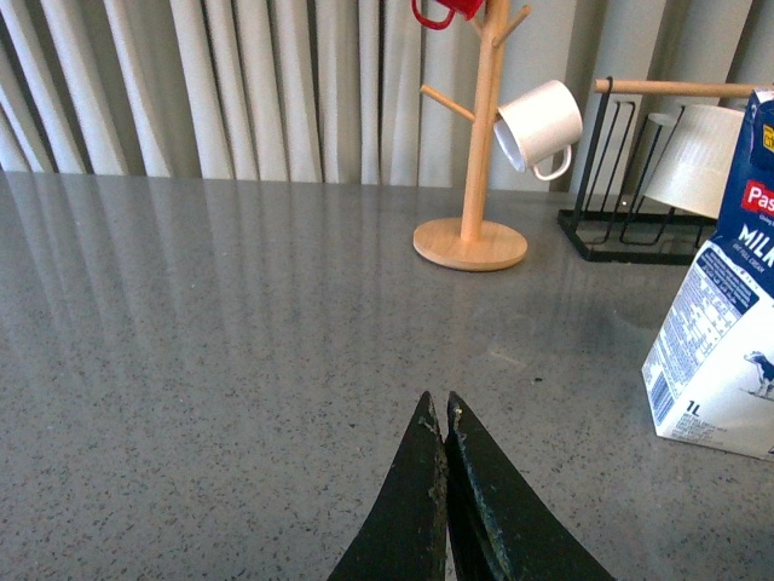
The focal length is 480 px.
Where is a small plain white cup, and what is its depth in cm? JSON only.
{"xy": [539, 125], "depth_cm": 46.3}
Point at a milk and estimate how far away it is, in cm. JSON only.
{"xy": [721, 303], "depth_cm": 27.3}
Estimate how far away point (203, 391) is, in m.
0.33
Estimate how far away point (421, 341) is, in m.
0.39
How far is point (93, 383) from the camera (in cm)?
33.1
